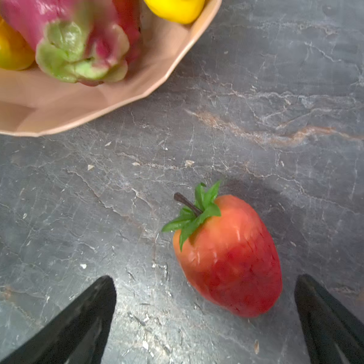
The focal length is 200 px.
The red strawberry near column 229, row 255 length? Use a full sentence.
The longest measurement of the red strawberry near column 229, row 255 is around 78 millimeters.
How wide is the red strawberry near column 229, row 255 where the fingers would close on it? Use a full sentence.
Width-wise, the red strawberry near column 229, row 255 comes in at 50 millimeters.
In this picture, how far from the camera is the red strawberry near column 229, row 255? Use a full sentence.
The camera is separated from the red strawberry near column 229, row 255 by 104 millimeters.
